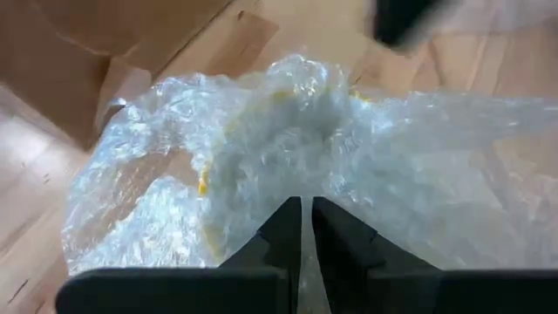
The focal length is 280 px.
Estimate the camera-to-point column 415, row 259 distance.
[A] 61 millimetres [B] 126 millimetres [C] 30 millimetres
A
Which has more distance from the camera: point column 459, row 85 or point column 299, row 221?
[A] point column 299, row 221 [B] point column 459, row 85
B
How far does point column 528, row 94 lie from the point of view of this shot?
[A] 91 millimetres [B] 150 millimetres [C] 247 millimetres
C
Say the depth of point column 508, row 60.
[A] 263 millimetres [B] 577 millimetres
A
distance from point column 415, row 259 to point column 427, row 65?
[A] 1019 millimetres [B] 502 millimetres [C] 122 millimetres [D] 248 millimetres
D
